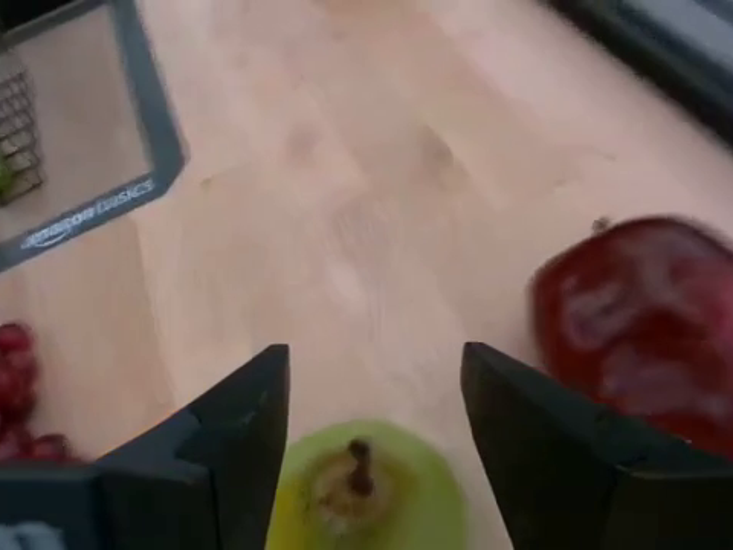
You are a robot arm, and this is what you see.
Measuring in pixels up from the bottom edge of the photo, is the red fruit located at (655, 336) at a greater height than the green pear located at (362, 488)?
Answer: yes
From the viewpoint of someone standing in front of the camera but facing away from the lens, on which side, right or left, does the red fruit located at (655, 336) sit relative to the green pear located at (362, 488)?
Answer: right
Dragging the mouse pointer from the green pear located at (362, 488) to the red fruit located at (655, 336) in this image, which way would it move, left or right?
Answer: right
